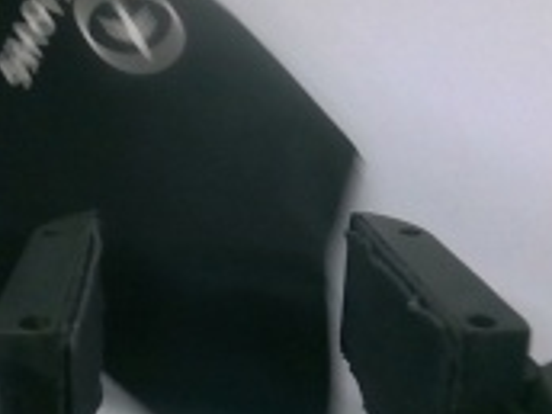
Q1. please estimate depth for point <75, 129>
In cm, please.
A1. 12.1

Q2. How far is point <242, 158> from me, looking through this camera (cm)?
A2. 12.4

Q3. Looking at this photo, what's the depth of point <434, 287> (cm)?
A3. 8.2

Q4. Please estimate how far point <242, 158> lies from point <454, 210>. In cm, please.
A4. 5.8

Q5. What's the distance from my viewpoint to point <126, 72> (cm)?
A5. 13.2

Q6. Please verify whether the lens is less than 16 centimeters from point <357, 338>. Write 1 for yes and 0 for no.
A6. 1

